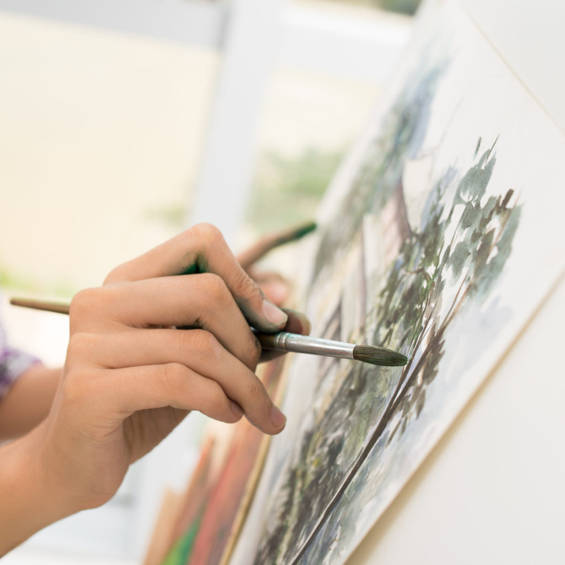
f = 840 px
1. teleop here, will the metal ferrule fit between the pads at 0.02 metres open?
Yes
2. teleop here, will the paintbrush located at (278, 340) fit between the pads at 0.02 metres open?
Yes
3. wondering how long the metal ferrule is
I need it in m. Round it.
0.04 metres
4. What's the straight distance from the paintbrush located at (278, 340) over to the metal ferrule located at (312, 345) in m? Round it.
0.03 metres
